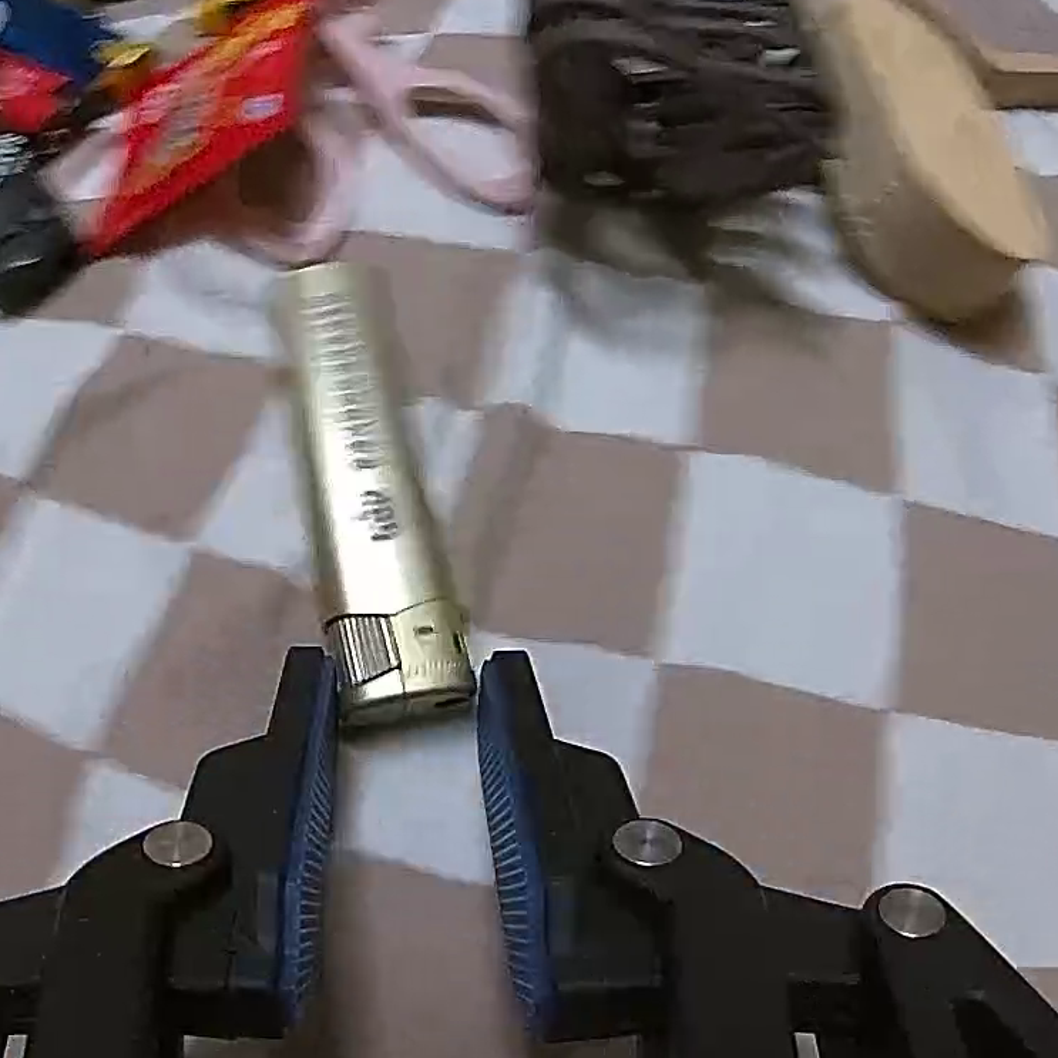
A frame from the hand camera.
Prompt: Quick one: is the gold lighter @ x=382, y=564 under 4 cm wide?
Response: yep

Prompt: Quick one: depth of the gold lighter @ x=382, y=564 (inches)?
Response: 5.1 in

